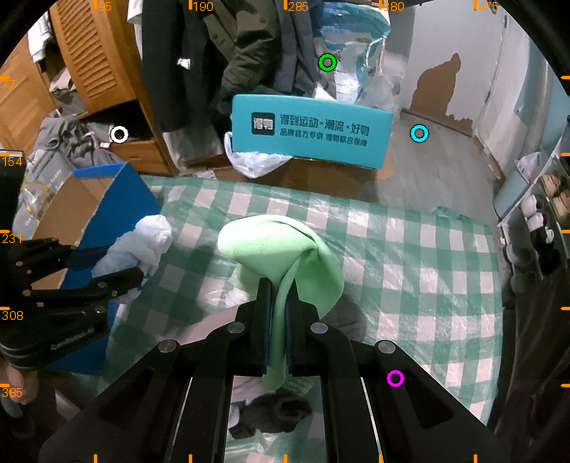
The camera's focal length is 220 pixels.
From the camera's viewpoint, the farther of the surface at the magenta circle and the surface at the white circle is the surface at the white circle.
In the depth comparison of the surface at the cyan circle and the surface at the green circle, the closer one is the surface at the green circle.
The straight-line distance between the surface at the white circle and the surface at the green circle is 101.6 centimetres.
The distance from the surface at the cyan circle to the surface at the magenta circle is 146.3 centimetres.
